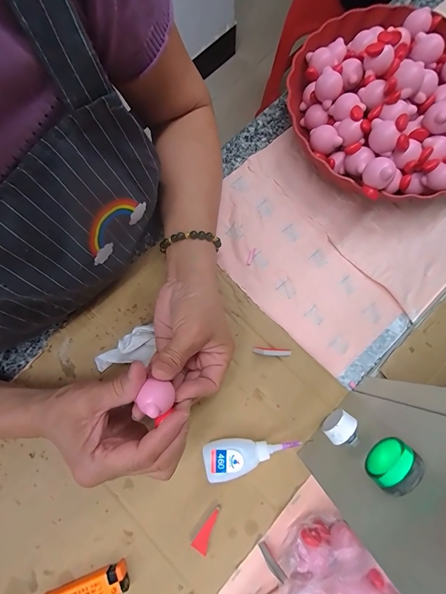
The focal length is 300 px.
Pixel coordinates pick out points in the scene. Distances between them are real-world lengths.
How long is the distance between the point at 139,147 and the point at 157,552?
1.186 ft

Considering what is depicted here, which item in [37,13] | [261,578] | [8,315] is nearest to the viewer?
[37,13]

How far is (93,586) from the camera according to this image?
0.27 meters

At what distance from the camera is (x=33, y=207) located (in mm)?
201

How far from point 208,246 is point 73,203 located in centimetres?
12.3

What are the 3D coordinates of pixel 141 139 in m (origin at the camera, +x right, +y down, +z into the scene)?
(-0.062, -0.119, 0.226)

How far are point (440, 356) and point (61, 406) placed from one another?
35.6 centimetres

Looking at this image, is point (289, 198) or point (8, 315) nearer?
point (8, 315)

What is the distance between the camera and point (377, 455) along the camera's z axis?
17.3 cm

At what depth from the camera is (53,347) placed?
326mm

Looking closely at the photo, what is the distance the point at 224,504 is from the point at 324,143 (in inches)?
15.28

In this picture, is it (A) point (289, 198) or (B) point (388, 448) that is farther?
(A) point (289, 198)

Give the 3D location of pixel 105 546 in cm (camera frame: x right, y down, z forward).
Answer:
(-11.2, 23.8, 28.5)

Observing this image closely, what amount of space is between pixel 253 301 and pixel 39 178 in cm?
22.2

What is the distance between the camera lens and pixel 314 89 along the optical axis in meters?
0.35

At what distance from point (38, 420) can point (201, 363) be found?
0.14 m

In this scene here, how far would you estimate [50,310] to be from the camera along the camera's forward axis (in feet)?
0.89

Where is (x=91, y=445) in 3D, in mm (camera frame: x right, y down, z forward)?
(-97, 110, 220)

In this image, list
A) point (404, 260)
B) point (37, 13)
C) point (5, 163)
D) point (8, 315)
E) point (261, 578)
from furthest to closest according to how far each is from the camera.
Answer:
point (404, 260) > point (261, 578) > point (8, 315) > point (5, 163) > point (37, 13)

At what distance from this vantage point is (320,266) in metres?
0.34

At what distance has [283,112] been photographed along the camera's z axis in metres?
0.38

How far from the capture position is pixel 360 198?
1.181 feet

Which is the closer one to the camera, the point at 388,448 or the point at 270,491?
the point at 388,448
